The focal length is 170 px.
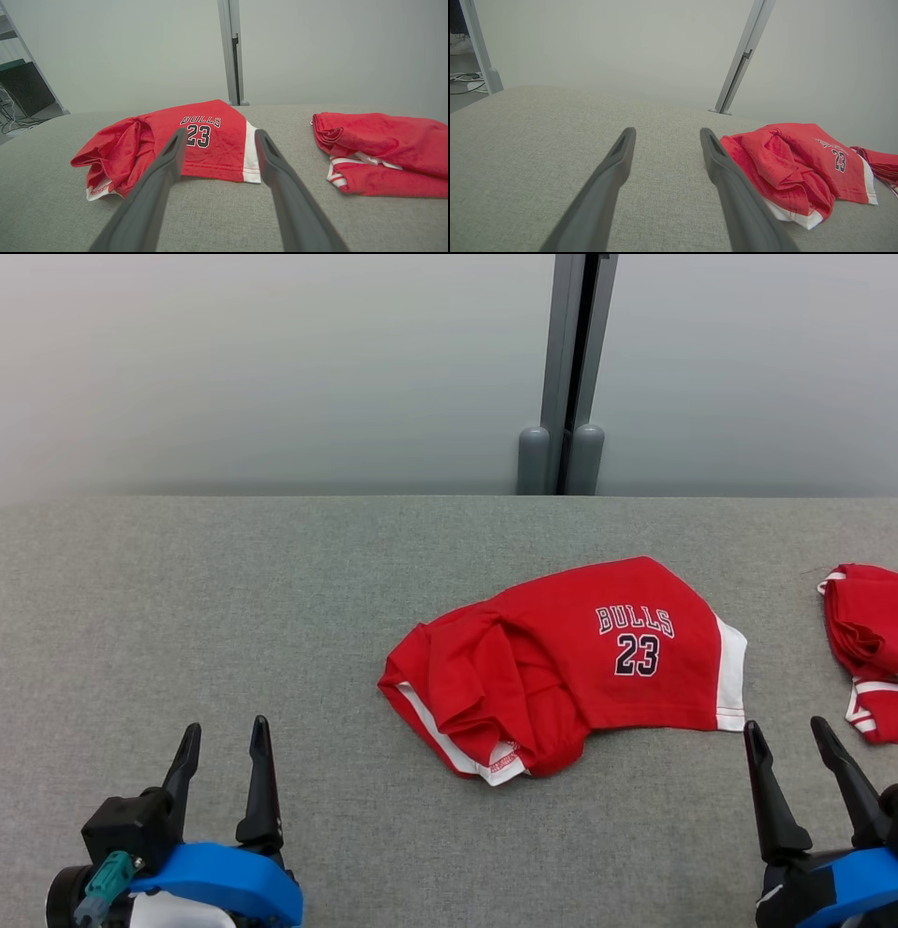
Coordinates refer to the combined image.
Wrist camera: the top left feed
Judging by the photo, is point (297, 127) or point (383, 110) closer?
point (297, 127)

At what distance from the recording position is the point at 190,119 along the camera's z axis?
0.251 meters

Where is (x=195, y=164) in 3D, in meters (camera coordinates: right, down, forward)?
(-0.036, 0.053, 0.226)

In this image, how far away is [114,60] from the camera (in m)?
0.730

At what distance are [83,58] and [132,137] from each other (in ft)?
2.575

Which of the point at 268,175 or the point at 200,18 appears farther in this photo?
the point at 200,18

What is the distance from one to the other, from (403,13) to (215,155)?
695 mm

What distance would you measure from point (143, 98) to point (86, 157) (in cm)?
64.5

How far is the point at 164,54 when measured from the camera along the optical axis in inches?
26.45

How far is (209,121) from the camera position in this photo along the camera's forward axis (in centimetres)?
24.5

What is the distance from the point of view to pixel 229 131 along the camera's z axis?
232 mm

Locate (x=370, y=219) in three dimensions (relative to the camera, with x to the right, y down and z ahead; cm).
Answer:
(15.2, 9.8, 16.7)

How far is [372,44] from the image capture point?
0.523m

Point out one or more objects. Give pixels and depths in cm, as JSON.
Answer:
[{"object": "garment", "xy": [210, 143], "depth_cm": 23.0}]

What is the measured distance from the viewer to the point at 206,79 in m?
0.694

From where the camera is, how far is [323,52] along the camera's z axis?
1.853 feet

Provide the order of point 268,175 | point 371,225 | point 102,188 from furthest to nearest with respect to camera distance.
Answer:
1. point 102,188
2. point 371,225
3. point 268,175

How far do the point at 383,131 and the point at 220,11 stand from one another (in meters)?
0.558
